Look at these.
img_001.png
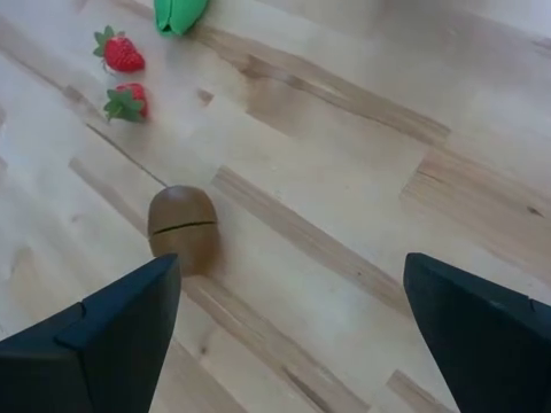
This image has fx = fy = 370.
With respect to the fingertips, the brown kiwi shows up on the left side of the frame.
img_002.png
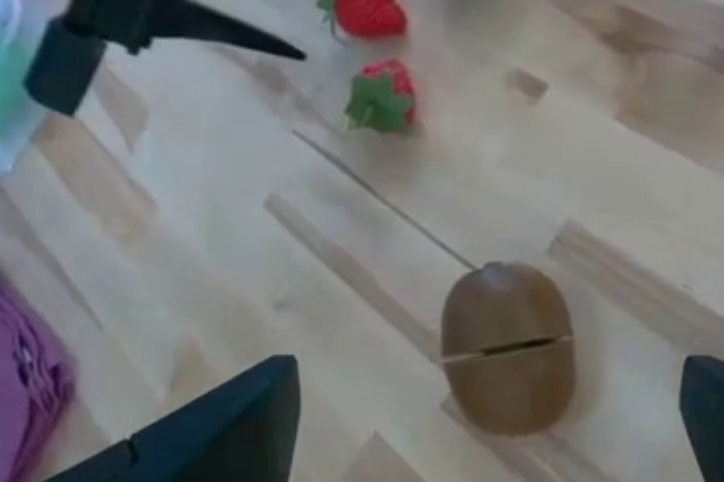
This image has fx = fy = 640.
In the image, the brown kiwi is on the right.
